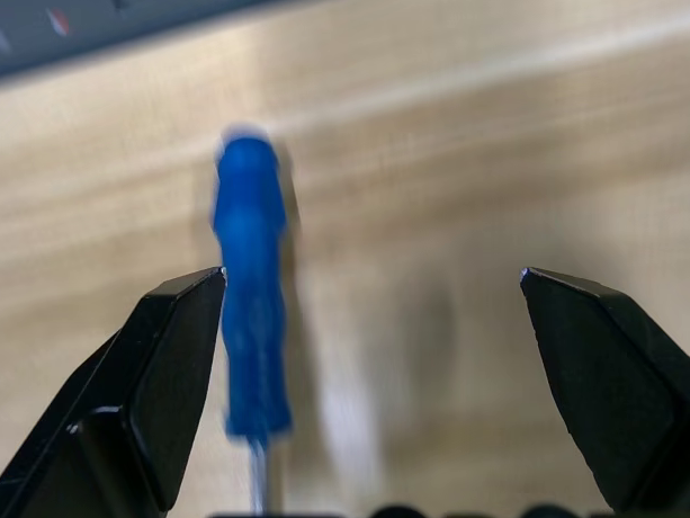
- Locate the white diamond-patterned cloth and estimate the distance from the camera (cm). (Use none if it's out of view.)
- none
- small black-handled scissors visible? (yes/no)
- no
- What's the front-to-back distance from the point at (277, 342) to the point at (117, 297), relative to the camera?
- ~2.7 cm
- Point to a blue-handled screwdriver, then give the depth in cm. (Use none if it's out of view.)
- (249, 327), 12.8 cm
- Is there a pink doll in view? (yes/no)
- no
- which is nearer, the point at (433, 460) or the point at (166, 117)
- the point at (433, 460)
